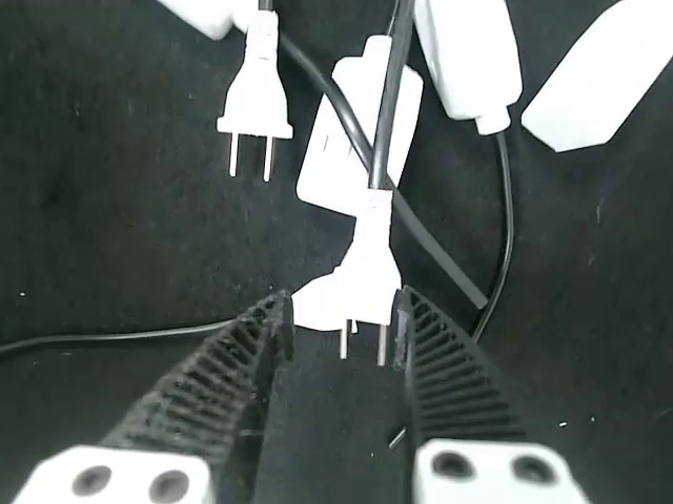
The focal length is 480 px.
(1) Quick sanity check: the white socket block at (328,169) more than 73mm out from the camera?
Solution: yes
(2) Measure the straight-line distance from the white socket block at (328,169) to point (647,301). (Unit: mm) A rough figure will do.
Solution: 131mm
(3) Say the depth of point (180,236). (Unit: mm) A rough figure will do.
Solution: 178mm
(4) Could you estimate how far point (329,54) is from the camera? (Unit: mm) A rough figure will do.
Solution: 170mm
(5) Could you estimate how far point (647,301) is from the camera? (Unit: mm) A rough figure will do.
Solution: 181mm
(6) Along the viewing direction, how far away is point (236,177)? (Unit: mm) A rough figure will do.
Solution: 175mm
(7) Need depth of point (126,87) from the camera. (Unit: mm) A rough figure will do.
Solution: 171mm
